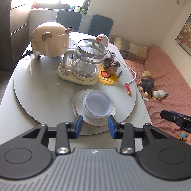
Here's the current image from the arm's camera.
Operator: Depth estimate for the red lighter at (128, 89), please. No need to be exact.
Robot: I'd say 71 cm.
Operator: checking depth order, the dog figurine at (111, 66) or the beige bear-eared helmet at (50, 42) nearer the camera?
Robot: It's the beige bear-eared helmet.
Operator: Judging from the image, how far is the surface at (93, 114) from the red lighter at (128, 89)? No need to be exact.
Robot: Around 38 cm.
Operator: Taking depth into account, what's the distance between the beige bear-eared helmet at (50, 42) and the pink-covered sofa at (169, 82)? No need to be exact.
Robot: Just about 165 cm.
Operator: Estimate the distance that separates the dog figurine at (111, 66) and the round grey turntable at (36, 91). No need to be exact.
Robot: They're about 47 cm apart.
